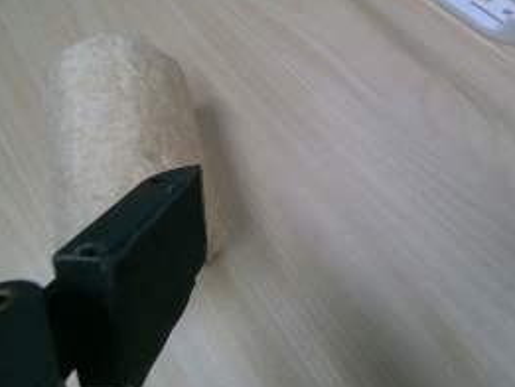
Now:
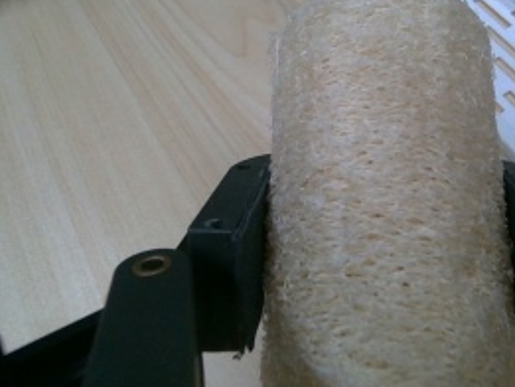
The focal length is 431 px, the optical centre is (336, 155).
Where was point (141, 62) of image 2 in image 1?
out of view
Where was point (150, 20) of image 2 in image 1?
out of view
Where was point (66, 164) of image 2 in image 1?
hidden
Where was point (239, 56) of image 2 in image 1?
out of view
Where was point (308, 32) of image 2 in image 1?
moved
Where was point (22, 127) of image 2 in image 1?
[96, 30]
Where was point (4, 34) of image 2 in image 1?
out of view
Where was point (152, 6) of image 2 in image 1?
out of view
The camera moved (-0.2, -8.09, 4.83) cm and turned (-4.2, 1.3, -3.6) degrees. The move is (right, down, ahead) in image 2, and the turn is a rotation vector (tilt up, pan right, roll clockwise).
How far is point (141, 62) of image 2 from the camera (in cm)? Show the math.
Match in image 1: out of view, so can't triangulate
Estimated depth ≈ 18.8 cm
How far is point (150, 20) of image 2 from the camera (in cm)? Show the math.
Match in image 1: out of view, so can't triangulate
Estimated depth ≈ 20.0 cm
